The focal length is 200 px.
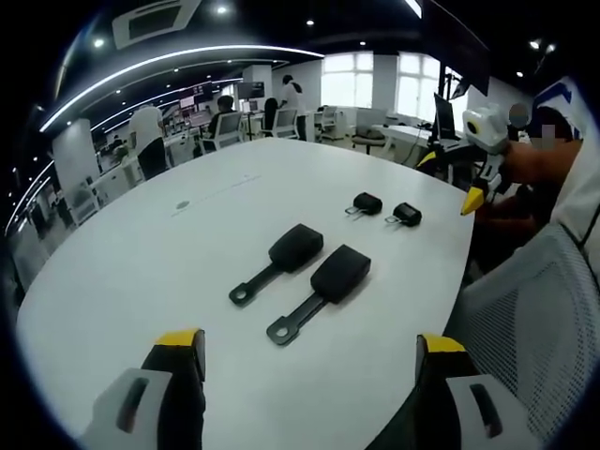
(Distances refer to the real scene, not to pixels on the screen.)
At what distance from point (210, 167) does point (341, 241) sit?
60.7 centimetres

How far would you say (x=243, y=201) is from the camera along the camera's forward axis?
429mm

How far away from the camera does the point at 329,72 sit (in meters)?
3.708

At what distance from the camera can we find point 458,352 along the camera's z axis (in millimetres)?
65

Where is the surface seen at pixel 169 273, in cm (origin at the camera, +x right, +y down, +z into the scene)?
(-22.3, 5.6, 25.9)

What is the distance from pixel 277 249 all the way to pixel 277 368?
0.519ft

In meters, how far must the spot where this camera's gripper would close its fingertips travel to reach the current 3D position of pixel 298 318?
0.102

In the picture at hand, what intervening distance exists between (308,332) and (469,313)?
223 millimetres

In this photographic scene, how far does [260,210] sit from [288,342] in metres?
0.277

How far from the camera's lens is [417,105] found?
9.621 ft

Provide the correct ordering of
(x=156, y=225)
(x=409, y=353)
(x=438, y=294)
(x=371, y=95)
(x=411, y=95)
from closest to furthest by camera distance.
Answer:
(x=409, y=353) → (x=438, y=294) → (x=156, y=225) → (x=411, y=95) → (x=371, y=95)

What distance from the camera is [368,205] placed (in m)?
0.376

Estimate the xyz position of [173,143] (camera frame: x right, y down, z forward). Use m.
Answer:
(-1.830, -1.294, 2.022)

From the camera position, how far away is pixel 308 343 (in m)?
0.191

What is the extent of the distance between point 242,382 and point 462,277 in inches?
13.59

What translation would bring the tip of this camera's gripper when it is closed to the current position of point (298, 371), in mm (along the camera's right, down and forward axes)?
(-13, 75, 51)

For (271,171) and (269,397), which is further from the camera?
(271,171)

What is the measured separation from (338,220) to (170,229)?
13.97 inches

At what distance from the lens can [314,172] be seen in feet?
1.833

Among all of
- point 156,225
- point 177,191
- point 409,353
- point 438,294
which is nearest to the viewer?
point 409,353

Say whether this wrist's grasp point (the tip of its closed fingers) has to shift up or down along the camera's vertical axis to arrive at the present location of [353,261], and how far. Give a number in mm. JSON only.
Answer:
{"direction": "up", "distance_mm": 30}

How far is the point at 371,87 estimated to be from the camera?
330.6 cm

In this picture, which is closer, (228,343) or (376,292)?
(228,343)

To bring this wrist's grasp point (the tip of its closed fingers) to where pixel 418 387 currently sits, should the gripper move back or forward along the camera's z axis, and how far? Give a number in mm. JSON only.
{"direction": "back", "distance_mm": 57}

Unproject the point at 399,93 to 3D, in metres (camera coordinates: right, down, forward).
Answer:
(1.974, -3.121, 3.065)

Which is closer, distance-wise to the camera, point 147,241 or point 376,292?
point 376,292

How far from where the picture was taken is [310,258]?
28.4 centimetres
